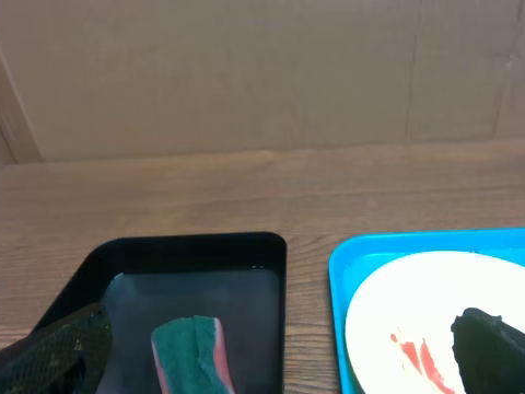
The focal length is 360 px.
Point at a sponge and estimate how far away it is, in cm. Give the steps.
Position in the image: (188, 338)
Endpoints: (155, 365), (224, 352)
Size in pixels = sqrt((224 - 155)^2 + (365 - 352)^2) = 70 px
Actual size ≈ 4.7 cm
Distance from the camera = focal length * actual size / size in pixels = 360 * 4.7 / 70 = 24.2 cm
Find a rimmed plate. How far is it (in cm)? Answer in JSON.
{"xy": [415, 294], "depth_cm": 29.9}
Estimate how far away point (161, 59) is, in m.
0.553
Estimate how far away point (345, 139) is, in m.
0.602
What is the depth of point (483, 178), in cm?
47.4
